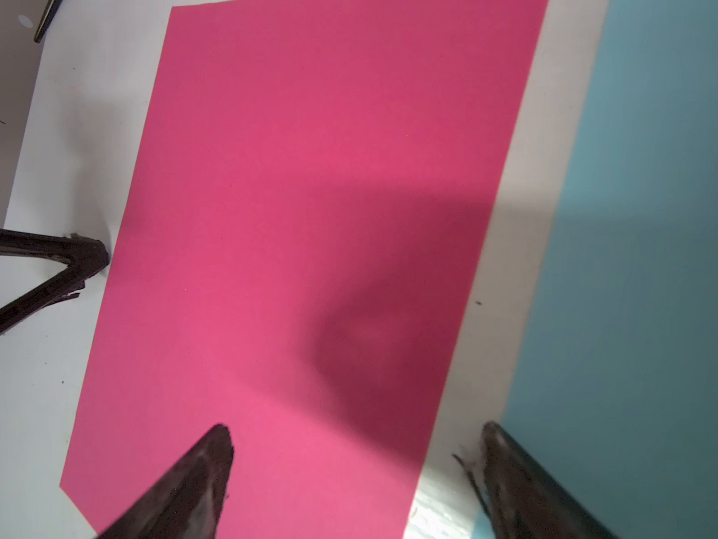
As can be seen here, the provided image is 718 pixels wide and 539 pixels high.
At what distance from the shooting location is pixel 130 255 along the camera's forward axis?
0.604 ft

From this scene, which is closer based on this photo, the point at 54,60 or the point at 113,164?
the point at 113,164

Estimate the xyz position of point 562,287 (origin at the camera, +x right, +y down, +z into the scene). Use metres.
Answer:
(0.062, 0.005, 0.094)

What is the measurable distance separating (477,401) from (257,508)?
105 millimetres

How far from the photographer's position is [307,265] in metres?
0.131

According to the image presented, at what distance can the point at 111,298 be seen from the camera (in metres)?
0.189

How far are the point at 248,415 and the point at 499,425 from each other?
0.104 meters

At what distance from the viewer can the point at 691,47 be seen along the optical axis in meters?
0.087

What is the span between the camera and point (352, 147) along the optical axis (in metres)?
0.127

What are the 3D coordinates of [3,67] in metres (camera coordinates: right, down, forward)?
(-0.361, -0.191, 0.295)

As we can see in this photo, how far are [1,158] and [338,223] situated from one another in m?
0.420

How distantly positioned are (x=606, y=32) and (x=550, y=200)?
5.1 centimetres

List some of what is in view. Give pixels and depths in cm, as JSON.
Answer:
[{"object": "magenta sheet", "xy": [293, 187], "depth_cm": 13.7}, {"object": "light blue rectangular paper sheet", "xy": [665, 234], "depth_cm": 8.6}]

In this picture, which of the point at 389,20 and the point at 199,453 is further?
the point at 389,20

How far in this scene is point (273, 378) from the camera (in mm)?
133

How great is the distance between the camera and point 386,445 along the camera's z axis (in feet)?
0.364

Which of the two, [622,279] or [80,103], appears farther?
[80,103]

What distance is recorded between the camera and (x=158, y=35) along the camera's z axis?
0.193 m
